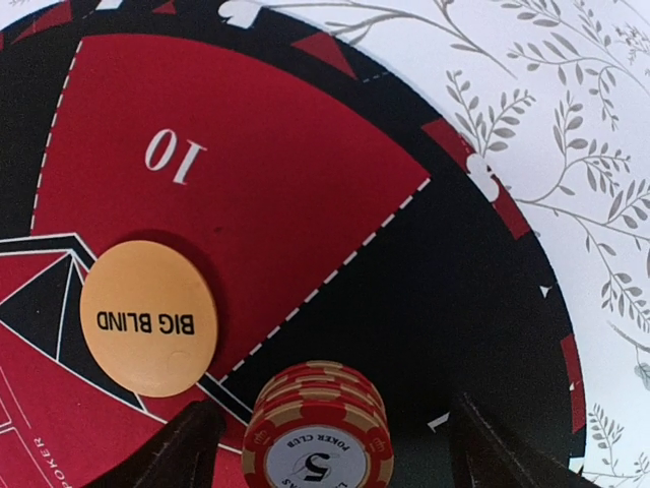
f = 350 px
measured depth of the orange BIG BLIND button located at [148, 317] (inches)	3.6
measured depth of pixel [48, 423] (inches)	3.7
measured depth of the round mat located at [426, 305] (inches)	3.8
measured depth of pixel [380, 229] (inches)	3.8
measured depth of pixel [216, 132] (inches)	3.8
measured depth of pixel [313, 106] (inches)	3.8
